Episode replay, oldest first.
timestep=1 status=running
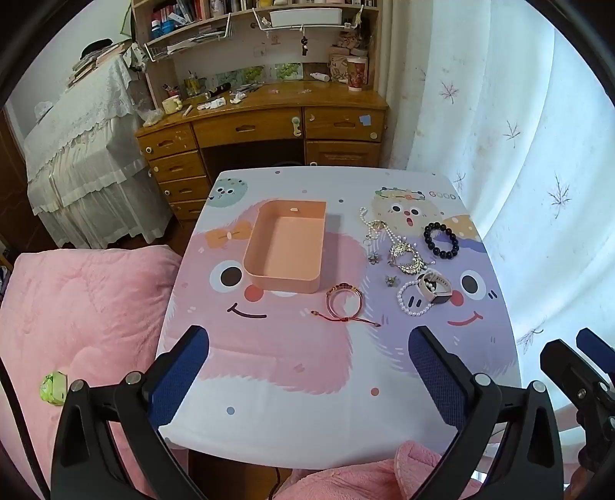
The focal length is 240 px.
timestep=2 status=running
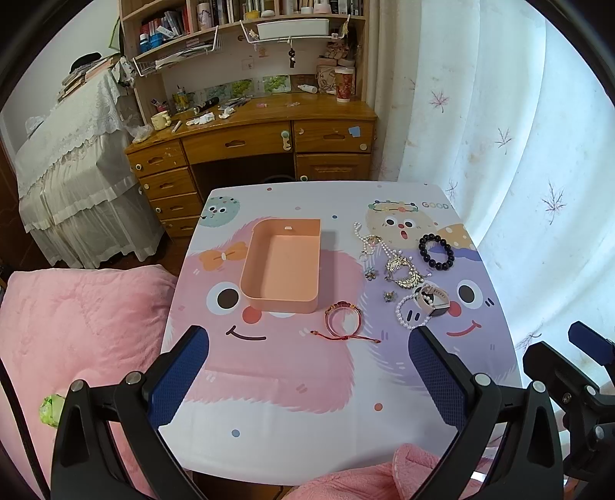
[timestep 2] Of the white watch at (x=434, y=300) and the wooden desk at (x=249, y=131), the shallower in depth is the white watch.
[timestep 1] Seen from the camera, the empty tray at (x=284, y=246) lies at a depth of 0.451 m.
